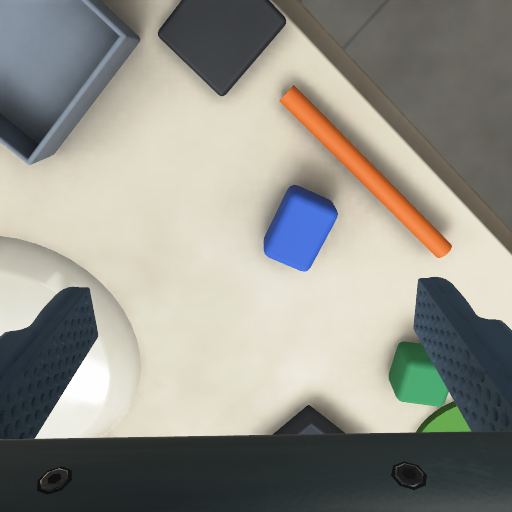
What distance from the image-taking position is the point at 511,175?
3.472 feet

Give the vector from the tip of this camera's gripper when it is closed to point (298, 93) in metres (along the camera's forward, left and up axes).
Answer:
(0.105, -0.025, 0.111)

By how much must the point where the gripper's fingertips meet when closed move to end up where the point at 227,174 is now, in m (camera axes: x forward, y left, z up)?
(0.133, 0.017, 0.069)

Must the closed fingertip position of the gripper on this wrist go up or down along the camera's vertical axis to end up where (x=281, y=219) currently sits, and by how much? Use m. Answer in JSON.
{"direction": "up", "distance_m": 0.040}

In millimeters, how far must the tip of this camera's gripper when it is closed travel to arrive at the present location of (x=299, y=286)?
164

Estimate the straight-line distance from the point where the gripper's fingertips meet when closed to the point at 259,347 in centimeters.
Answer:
18.6

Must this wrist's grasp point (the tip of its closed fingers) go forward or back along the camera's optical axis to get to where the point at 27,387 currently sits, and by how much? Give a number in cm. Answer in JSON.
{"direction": "back", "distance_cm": 4.4}

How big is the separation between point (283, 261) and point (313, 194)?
0.148 ft

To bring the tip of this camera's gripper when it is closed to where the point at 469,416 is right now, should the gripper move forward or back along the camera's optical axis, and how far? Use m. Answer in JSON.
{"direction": "back", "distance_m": 0.044}

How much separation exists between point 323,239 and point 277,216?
0.103 feet

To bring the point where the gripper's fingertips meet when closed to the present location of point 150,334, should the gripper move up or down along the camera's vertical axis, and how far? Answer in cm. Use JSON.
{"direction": "down", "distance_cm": 3.9}

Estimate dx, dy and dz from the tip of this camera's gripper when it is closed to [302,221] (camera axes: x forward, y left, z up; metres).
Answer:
(0.115, -0.029, 0.038)

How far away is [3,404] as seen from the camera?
4.25 inches

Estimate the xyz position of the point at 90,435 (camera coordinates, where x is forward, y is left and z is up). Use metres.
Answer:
(0.361, 0.128, -0.138)

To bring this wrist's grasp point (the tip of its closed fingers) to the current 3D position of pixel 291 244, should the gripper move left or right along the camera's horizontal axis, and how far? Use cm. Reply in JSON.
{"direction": "right", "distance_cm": 2.2}

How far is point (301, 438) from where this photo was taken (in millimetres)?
73

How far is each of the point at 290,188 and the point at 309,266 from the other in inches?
1.94

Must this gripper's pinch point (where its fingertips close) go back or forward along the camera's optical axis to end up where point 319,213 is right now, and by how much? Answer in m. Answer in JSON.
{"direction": "forward", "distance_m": 0.113}

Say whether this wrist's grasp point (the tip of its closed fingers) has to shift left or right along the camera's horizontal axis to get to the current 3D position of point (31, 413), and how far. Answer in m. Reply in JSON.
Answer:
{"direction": "left", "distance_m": 0.056}

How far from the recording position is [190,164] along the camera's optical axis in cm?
29.3
